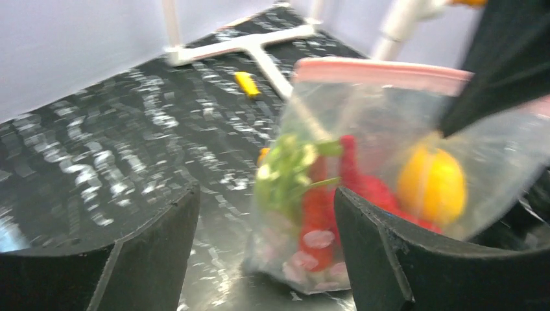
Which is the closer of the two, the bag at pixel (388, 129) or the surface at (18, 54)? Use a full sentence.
Of the two, the bag at pixel (388, 129) and the surface at (18, 54), the one nearest the camera is the bag at pixel (388, 129).

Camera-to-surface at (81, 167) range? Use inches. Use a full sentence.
Relative to the camera, the surface at (81, 167) sits at a depth of 18.5 inches.

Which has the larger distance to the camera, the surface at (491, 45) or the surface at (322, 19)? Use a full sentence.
In this photo, of the surface at (491, 45) and the surface at (322, 19), the more distant one is the surface at (322, 19).

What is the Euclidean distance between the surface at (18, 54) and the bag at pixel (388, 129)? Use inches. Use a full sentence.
The 3D distance between the surface at (18, 54) and the bag at pixel (388, 129) comes to 23.2 inches.

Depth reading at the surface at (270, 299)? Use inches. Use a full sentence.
Along the camera's viewing axis, the surface at (270, 299) is 15.3 inches out.

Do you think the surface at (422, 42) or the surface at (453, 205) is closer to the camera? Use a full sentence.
Of the surface at (422, 42) and the surface at (453, 205), the one in front from the camera's view is the surface at (453, 205).

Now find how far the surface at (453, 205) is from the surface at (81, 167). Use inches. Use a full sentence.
As the crow flies, the surface at (81, 167) to the surface at (453, 205) is 20.9 inches.

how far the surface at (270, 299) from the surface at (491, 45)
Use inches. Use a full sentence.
The estimated distance from the surface at (491, 45) to the surface at (270, 299) is 14.6 inches.

